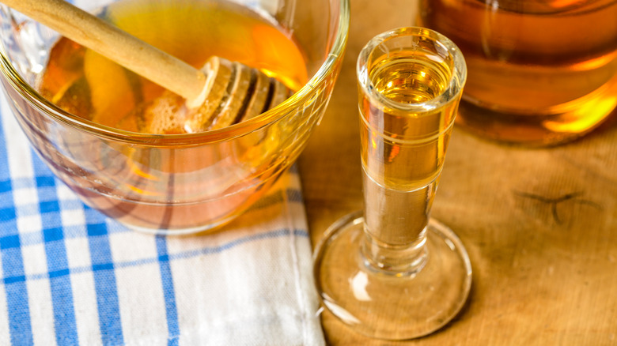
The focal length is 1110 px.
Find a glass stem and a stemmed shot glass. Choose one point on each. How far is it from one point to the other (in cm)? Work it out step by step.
Glass stem: pixel (395, 227), depth ~ 36.7 cm
Stemmed shot glass: pixel (399, 196), depth ~ 35.1 cm
Difference across the image ~ 1.1 cm
Depth difference = 36.7 - 35.1 = 1.6 cm
Straight-line distance = sqrt(difference across the image**2 + depth difference**2) = sqrt(1.1**2 + 1.6**2) = 1.9 cm
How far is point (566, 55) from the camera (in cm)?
40.3
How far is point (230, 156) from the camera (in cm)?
35.5
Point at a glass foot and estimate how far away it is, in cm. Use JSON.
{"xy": [389, 289], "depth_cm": 39.7}
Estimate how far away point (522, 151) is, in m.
0.433
